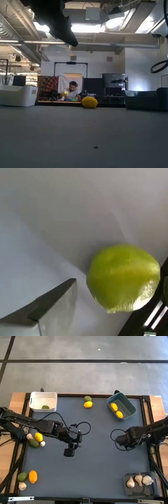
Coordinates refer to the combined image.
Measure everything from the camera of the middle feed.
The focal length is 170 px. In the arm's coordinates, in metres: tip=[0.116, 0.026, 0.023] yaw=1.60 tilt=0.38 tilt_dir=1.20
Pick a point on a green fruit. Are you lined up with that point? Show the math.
Green fruit: pixel (123, 276)
Spot straight below the gripper: (118, 285)
Gap right in the image ≈ 0.004 m
Gap up in the image ≈ 0.005 m
Image right, in the arm's axes = (cos(yaw), sin(yaw)) = (cos(1.60), sin(1.60)) = (-0.029, 1.000)
Image up, in the arm's axes = (-sin(yaw), cos(yaw)) = (-1.000, -0.029)
Move = gap right × image right + gap up × image up = 0.004 × (-0.029, 1.000) + 0.005 × (-1.000, -0.029) = (-0.005, 0.004) m
Goal = tip + move = (0.116, 0.026) + (-0.005, 0.004) = (0.111, 0.030) m
Length of the move = √((-0.005)² + 0.004²) = 0.006 m
Lined up (within 0.02 m)? 0.006 < 0.02, so yes
